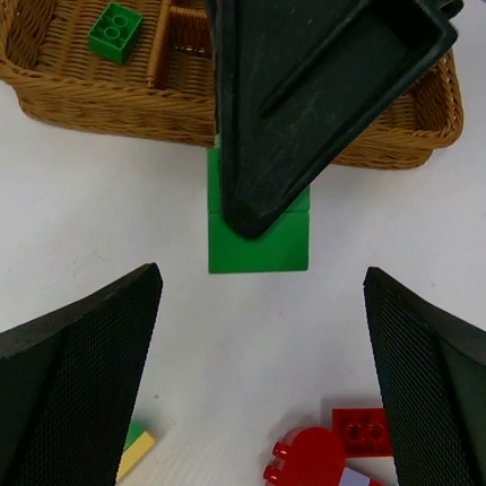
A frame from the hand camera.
[request] Suppose a straight sweep across the picture passes the green brick near (280, 249) and then the green lego near (114, 33). Does it end on the left or right side?
[reply] left
[request] If a wiper moved leftward across the whole photo, which would it pass later, the green brick near (280, 249) or the green lego near (114, 33)?
[reply] the green lego
[request] If they were exactly equal in size, which would fill less of the frame: the green brick near (280, 249) or the green lego near (114, 33)?
[reply] the green lego
